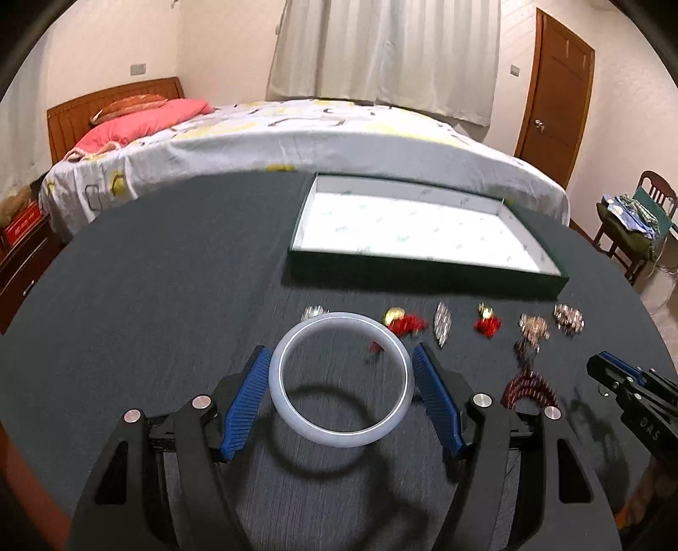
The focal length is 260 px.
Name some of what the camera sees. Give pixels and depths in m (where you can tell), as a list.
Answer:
- wooden door (555, 93)
- white floor (417, 229): 0.324 m
- bed (297, 132): 0.516 m
- white jade bangle (293, 420)

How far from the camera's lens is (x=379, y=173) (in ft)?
1.781

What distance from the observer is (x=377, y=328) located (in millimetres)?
129

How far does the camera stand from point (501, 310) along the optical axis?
8.96 inches

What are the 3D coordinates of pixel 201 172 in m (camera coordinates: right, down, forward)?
(-0.352, -0.277, 0.539)

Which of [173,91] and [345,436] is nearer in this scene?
[345,436]

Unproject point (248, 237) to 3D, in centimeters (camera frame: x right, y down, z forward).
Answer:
(-11.2, -5.5, 29.4)

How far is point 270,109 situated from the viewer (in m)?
1.015

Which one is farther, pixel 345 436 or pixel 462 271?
pixel 462 271

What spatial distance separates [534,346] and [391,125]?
722 mm

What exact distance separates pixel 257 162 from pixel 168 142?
0.297 m

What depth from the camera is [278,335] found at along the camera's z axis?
19.3cm

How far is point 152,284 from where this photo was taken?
223 millimetres

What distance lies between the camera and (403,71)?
1309 millimetres

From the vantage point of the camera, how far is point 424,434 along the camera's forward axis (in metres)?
0.141

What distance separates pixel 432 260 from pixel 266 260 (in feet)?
0.536

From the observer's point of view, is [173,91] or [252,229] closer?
[252,229]

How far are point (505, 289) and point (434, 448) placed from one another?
18.7 cm
